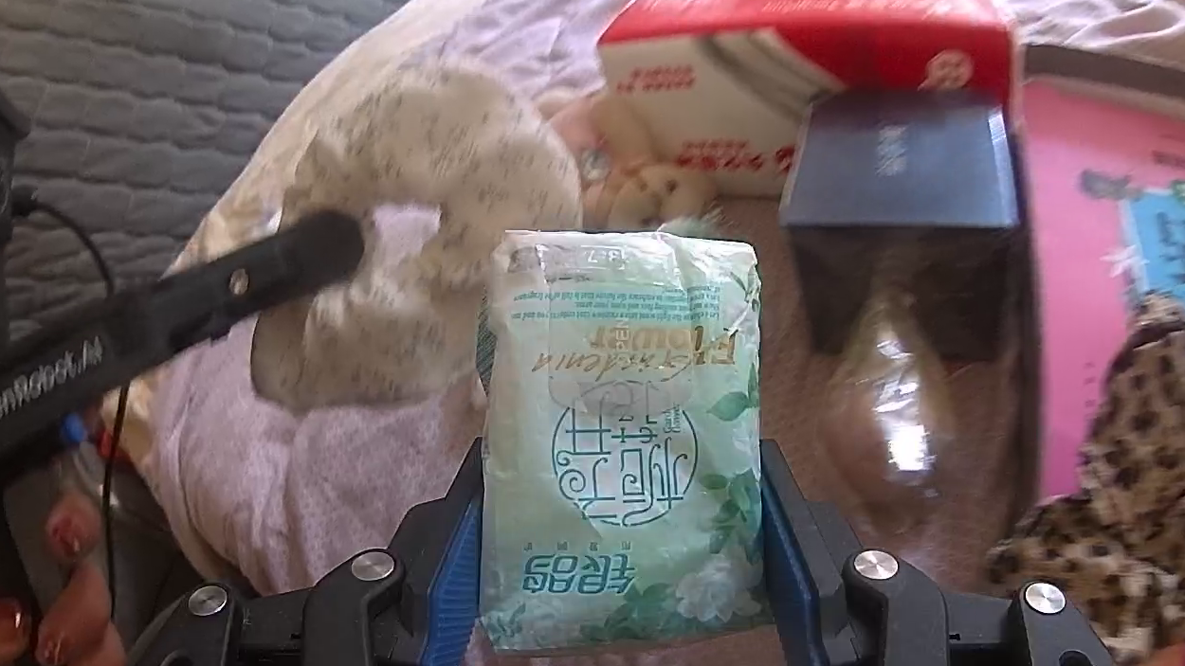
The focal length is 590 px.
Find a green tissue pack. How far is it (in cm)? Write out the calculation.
Pixel: (624, 457)
Edge pixels: (482, 443), (761, 443)
Apparent size = 761 - 482 = 279 px
True size ≈ 4.7 cm
Depth = focal length × true size / apparent size = 590 × 4.7 / 279 = 9.9 cm
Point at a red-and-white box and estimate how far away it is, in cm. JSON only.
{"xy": [802, 60], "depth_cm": 20.5}
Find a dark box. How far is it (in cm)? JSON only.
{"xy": [902, 163], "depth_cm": 17.0}
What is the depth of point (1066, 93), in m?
0.221
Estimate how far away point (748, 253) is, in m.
0.110
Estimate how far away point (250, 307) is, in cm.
12.2
